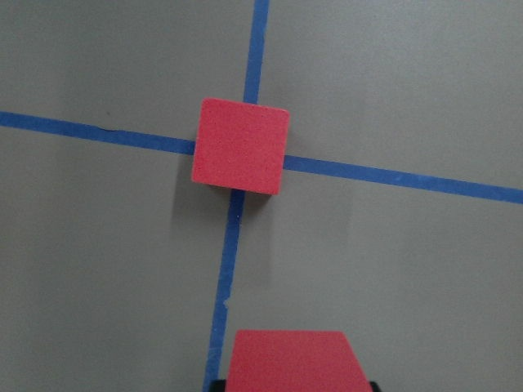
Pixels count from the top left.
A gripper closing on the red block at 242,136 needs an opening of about 49 millimeters.
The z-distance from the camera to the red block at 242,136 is 206 millimeters.
